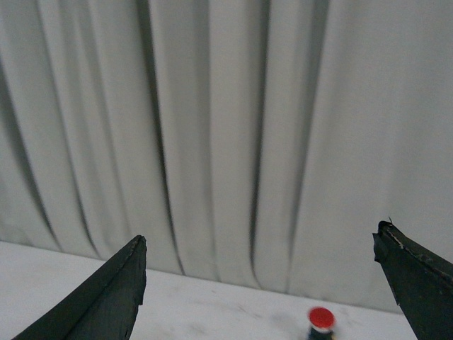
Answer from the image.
* **L/R of the red-capped button seen at (321, 318) w.r.t. gripper:** right
* **end effector to the red-capped button seen at (321, 318) axial:** 0.182 meters
